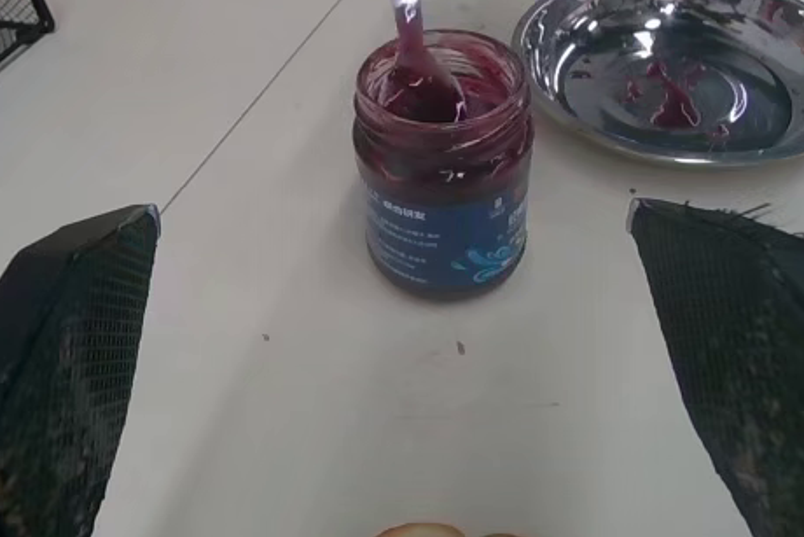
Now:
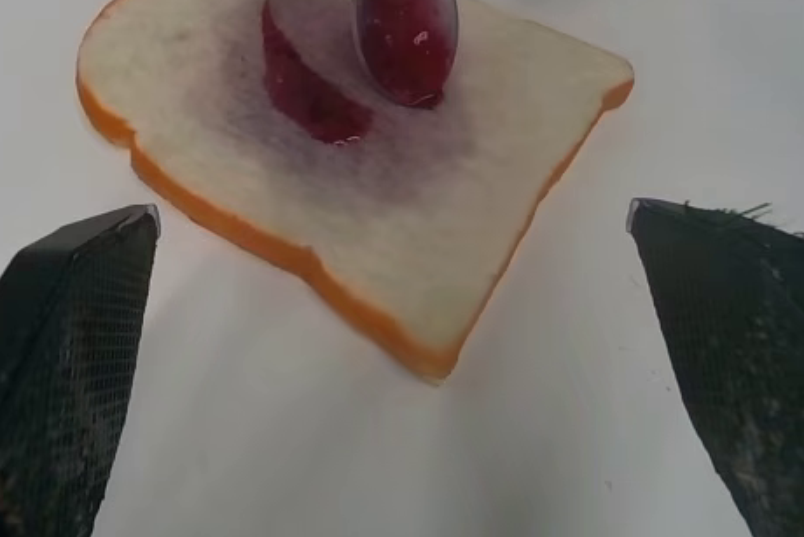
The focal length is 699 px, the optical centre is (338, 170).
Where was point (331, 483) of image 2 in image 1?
out of view
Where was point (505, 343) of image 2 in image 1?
out of view
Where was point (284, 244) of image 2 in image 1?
out of view
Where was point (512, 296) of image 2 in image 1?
out of view
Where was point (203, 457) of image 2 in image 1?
out of view
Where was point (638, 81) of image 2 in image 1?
out of view
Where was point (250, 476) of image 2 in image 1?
out of view
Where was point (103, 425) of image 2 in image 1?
on the gripper
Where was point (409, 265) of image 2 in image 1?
out of view
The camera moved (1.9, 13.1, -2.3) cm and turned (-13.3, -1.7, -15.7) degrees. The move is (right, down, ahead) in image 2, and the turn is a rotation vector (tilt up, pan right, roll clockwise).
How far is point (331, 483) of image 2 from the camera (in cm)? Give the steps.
Same point in image 1: out of view, so can't triangulate
Depth ≈ 14.2 cm
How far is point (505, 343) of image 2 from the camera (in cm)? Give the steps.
Same point in image 1: out of view, so can't triangulate
Depth ≈ 15.9 cm
